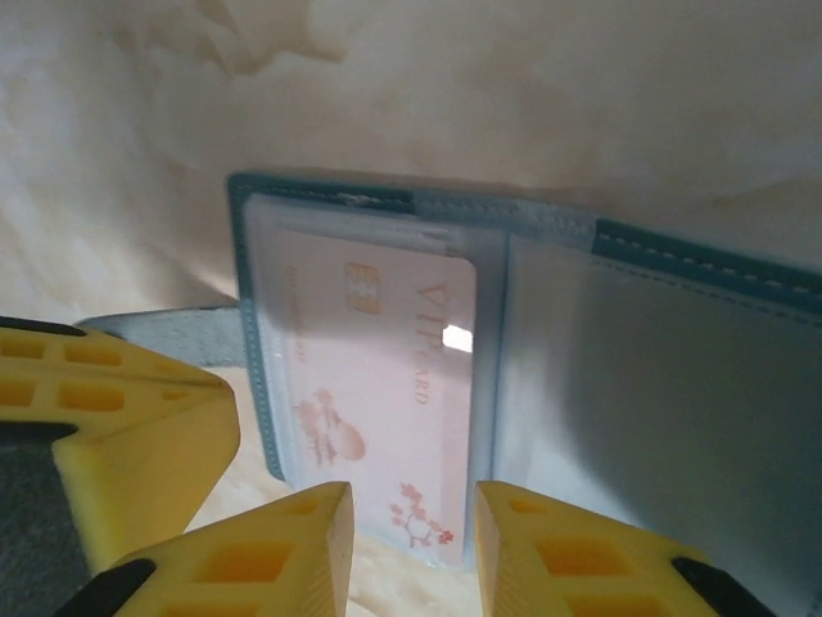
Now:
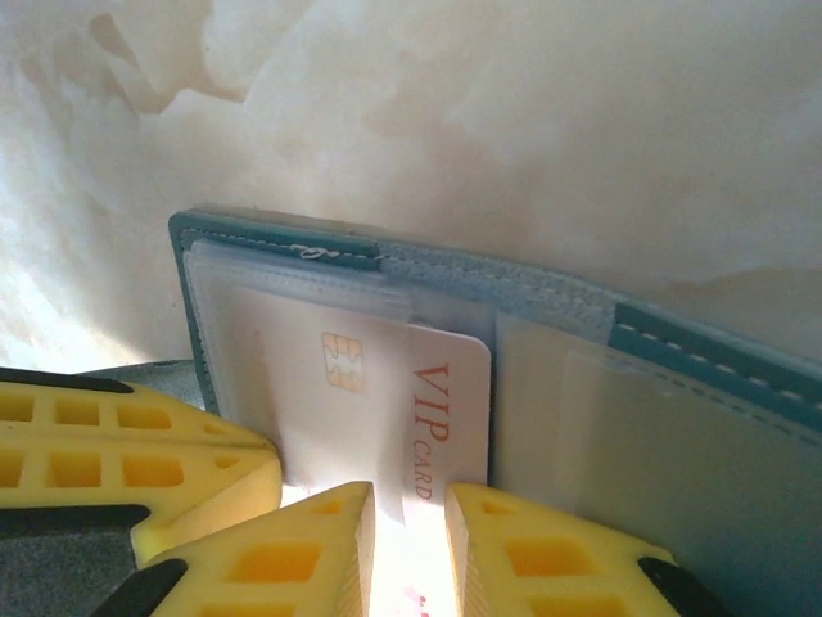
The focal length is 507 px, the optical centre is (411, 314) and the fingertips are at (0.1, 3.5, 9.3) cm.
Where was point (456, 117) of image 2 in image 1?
[539, 70]
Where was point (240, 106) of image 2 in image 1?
[338, 66]
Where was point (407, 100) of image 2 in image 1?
[498, 57]
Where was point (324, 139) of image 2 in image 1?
[416, 94]
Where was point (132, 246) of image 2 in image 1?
[208, 199]
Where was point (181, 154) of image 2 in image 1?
[271, 111]
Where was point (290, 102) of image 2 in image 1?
[388, 62]
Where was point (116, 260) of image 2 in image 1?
[186, 214]
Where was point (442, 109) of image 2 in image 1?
[527, 64]
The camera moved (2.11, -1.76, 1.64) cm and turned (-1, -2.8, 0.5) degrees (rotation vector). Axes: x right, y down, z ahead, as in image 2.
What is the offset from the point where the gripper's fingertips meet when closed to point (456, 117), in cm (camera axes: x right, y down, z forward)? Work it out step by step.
Match in image 1: (539, 70)
Lens distortion: small
Corrected for the turn = (539, 70) rotated by (1, 2.8, -0.5) degrees = (565, 54)
Disparity in x = 565 − 456 = 109 px
Pixels from centre = 565 − 411 = 154 px
Depth = (focal length × move right − pixels from centre × move ahead) / disparity = (507 × 2.11 − 154 × 1.64) / 109 = (1069.77 − 252.56) / 109 = 817.21 / 109 = 7.5 cm
Right of the camera = (x − centre x) × depth / focal length = (456 − 411) × 7.5 / 507 = 0.7 cm
Down from the camera = (y − centre y) × depth / focal length = (117 − 314) × 7.5 / 507 = -2.9 cm
Offset = (right, down, depth) − fingertips = (0.7, -2.9, 7.5) − (0.1, 3.5, 9.3) = (0.6, -6.4, -1.8) cm
Between the fingers? no
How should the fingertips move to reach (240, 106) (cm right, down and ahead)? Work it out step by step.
Match in image 1: (338, 66)
Lens distortion: small
Corrected for the turn = (338, 66) rotated by (1, 2.8, -0.5) degrees = (360, 57)
Disparity in x = 360 − 240 = 120 px
Pixels from centre = 360 − 411 = -51 px
Depth = (focal length × move right − pixels from centre × move ahead) / disparity = (507 × 2.11 − (-51) × 1.64) / 120 = (1069.77 − (-83.64)) / 120 = 1153.41 / 120 = 9.6 cm
Right of the camera = (x − centre x) × depth / focal length = (240 − 411) × 9.6 / 507 = -3.2 cm
Down from the camera = (y − centre y) × depth / focal length = (106 − 314) × 9.6 / 507 = -3.9 cm
Offset = (right, down, depth) − fingertips = (-3.2, -3.9, 9.6) − (0.1, 3.5, 9.3) = (-3.3, -7.4, 0.3) cm
Between the fingers? no
